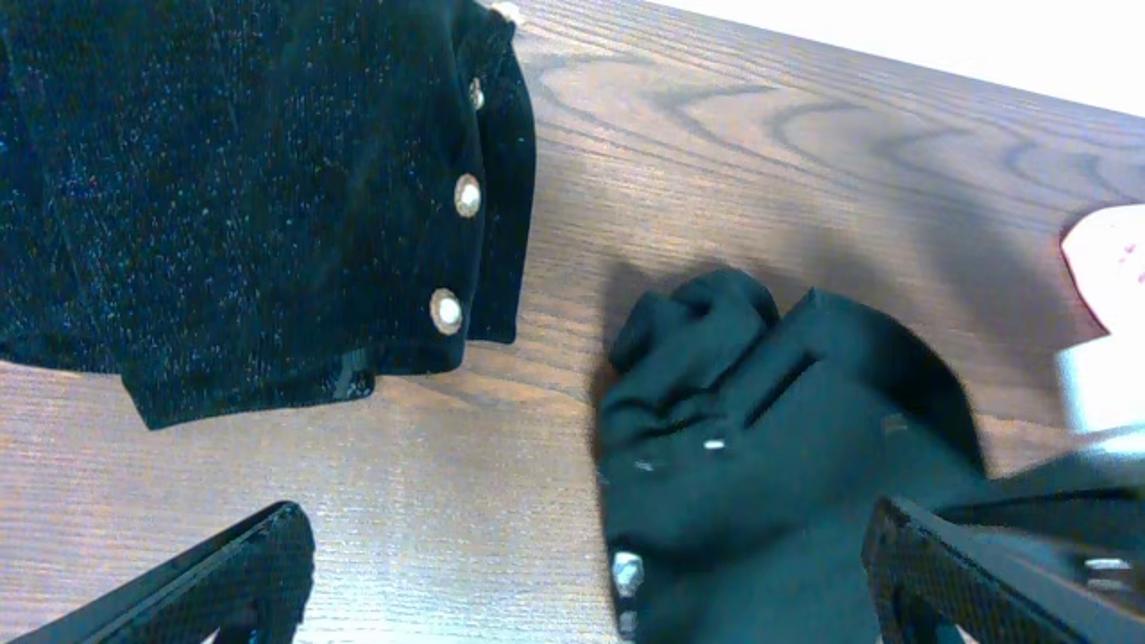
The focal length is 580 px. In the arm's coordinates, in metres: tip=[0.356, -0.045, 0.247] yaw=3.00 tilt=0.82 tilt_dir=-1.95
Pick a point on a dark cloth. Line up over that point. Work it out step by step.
Dark cloth: pixel (780, 419)
Where the gripper would land: (462, 525)
Error right in the image ≈ 0.157 m
Error up in the image ≈ 0.056 m
Image right, in the arm's axes = (cos(yaw), sin(yaw)) = (cos(3.00), sin(3.00)) = (-0.990, 0.141)
Image up, in the arm's axes = (-sin(yaw), cos(yaw)) = (-0.141, -0.990)
Move = error right × image right + error up × image up = 0.157 × (-0.990, 0.141) + 0.056 × (-0.141, -0.990) = (-0.163, -0.033) m
New position = tip + move = (0.356, -0.045) + (-0.163, -0.033) = (0.193, -0.078) m
Distance to move = √((-0.163)² + (-0.033)²) = 0.166 m
Lined up before moving (within 0.02 m)? 0.166 ≥ 0.02, so no
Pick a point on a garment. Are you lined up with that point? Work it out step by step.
Garment: pixel (269, 151)
Where the gripper would land: (462, 525)
Error right in the image ≈ -0.121 m
Error up in the image ≈ 0.190 m
Image right, in the arm's axes = (cos(yaw), sin(yaw)) = (cos(3.00), sin(3.00)) = (-0.990, 0.141)
Image up, in the arm's axes = (-sin(yaw), cos(yaw)) = (-0.141, -0.990)
Move = error right × image right + error up × image up = -0.121 × (-0.990, 0.141) + 0.190 × (-0.141, -0.990) = (0.093, -0.205) m
New position = tip + move = (0.356, -0.045) + (0.093, -0.205) = (0.449, -0.250) m
Distance to move = √(0.093² + (-0.205)²) = 0.225 m
Lined up (within 0.02 m)? 0.225 ≥ 0.02, so no
